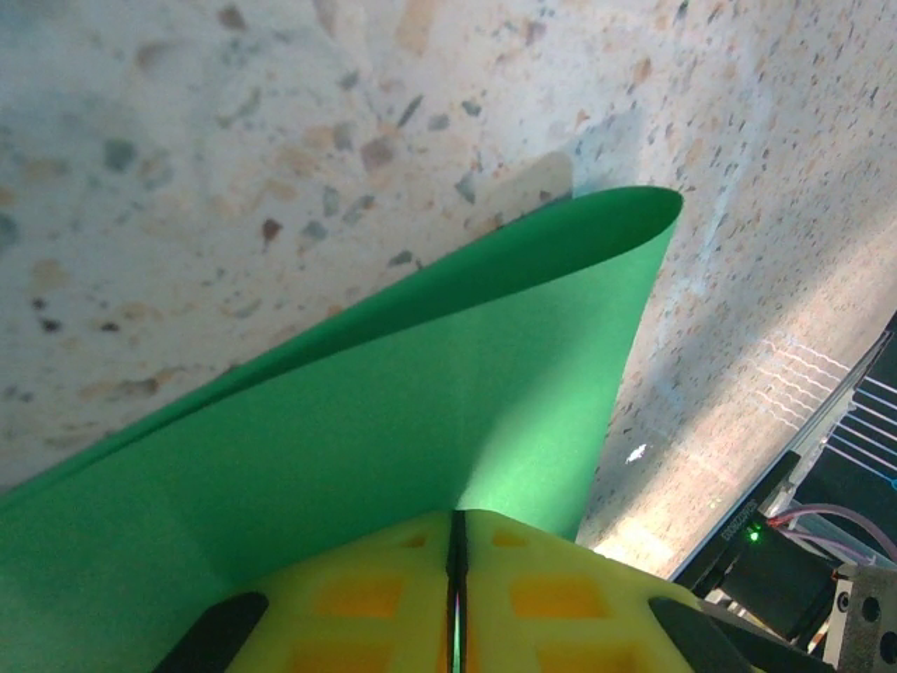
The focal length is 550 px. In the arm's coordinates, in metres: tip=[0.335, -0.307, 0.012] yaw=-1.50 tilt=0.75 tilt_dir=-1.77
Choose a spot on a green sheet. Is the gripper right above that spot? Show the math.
Green sheet: at (463, 389)
Spot straight below the gripper: (446, 526)
Offset right in the image ≈ -0.001 m
Offset up in the image ≈ 0.035 m
Image right, in the arm's axes = (cos(yaw), sin(yaw)) = (cos(-1.50), sin(-1.50)) = (0.071, -0.997)
Image up, in the arm's axes = (-sin(yaw), cos(yaw)) = (0.997, 0.071)
Move = offset right × image right + offset up × image up = -0.001 × (0.071, -0.997) + 0.035 × (0.997, 0.071) = (0.035, 0.003) m
New position = tip + move = (0.335, -0.307) + (0.035, 0.003) = (0.370, -0.304) m
Distance to move = √(0.035² + 0.003²) = 0.035 m
Lined up (within 0.02 m)? 0.035 ≥ 0.02, so no
